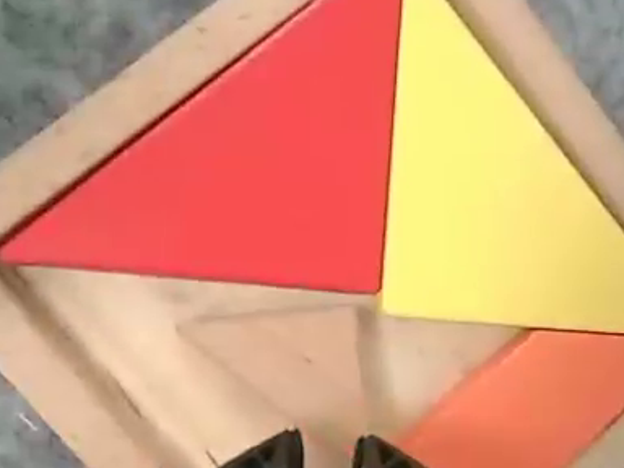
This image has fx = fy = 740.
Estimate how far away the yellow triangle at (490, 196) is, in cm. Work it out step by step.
True span ~ 4.4 cm
Edge pixels: (382, 280), (556, 146)
Apparent span = sqrt((556 - 382)**2 + (280 - 146)**2) = 220 px
Depth = focal length * true span / apparent span = 740 * 4.4 / 220 = 14.8 cm
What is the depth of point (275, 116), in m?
0.138
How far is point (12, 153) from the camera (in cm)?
13.9
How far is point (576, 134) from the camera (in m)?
0.149
